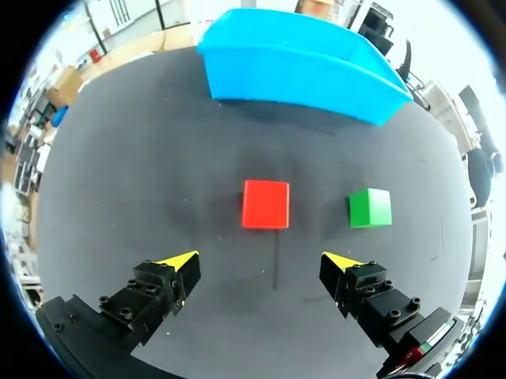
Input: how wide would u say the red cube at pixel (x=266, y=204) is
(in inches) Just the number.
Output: 1.2
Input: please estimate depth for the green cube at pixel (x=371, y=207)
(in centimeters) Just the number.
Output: 11.2
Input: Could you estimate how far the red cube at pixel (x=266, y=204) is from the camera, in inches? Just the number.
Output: 4.1
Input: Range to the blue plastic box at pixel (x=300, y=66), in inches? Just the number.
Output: 4.4
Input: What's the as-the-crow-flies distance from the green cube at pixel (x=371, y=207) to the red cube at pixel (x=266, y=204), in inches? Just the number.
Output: 3.3
